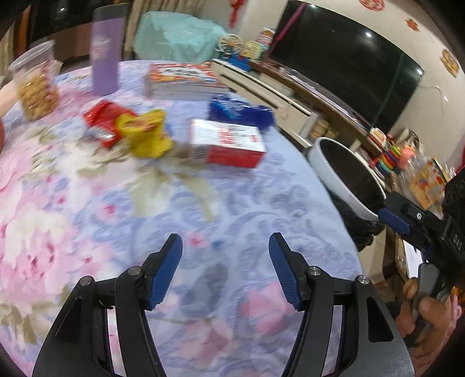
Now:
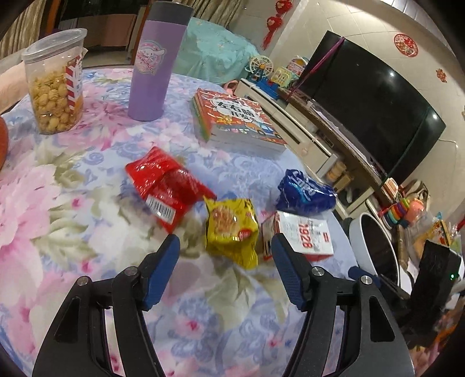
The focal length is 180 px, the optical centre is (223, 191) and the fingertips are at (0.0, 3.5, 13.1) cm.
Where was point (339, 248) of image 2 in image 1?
[289, 162]
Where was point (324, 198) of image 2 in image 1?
[255, 113]
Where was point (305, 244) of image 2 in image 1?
[224, 141]
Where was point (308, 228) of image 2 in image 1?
[232, 132]
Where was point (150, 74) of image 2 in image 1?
[102, 58]
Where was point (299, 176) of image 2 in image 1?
[224, 98]
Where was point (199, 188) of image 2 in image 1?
[127, 112]
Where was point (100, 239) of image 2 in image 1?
[62, 163]
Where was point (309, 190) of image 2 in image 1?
[235, 107]
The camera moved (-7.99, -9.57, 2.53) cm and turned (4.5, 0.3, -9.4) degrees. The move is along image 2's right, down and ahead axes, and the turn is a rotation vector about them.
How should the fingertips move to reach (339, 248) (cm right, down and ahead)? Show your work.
Match in image 1: (289, 162)
Lens distortion: too large to triangulate
Depth ≈ 22.6 cm
Right of the camera ≈ 18.0 cm
Down from the camera ≈ 8.9 cm
Offset = (right, down, depth) − fingertips = (18.0, 8.9, 22.6) − (0.0, 3.5, 13.1) = (18.0, 5.4, 9.5) cm
Would closing now pinch that exact spot? no
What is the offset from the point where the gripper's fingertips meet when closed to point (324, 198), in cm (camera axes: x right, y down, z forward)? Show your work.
Match in image 1: (255, 113)
Lens distortion: too large to triangulate
Depth ≈ 22.9 cm
Right of the camera ≈ 14.4 cm
Down from the camera ≈ 1.1 cm
Offset = (right, down, depth) − fingertips = (14.4, 1.1, 22.9) − (0.0, 3.5, 13.1) = (14.4, -2.4, 9.8) cm
Would closing now pinch that exact spot? no
